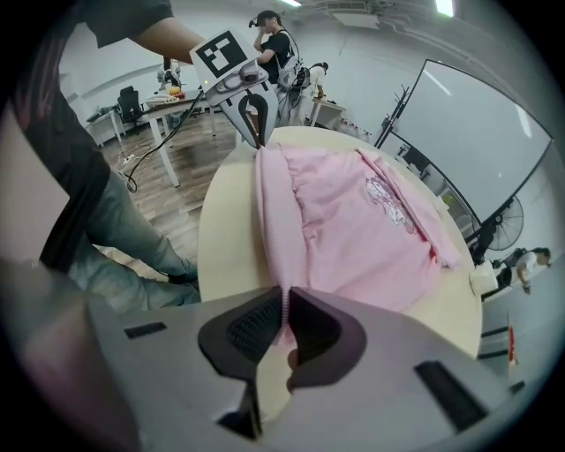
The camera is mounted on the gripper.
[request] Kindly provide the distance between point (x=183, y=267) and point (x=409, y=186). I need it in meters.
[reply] 0.956 m
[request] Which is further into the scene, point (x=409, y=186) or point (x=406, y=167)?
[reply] Point (x=406, y=167)
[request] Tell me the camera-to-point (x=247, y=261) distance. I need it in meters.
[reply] 0.128 m
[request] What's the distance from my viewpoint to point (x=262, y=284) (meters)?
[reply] 0.119 m
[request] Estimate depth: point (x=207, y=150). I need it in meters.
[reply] 1.545 m
